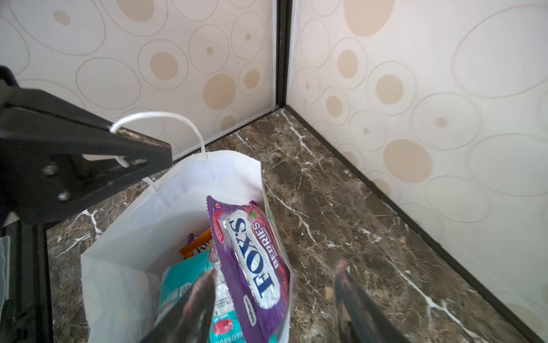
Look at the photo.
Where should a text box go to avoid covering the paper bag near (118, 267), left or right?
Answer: Right
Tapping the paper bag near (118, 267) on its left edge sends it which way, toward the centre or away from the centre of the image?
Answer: Toward the centre
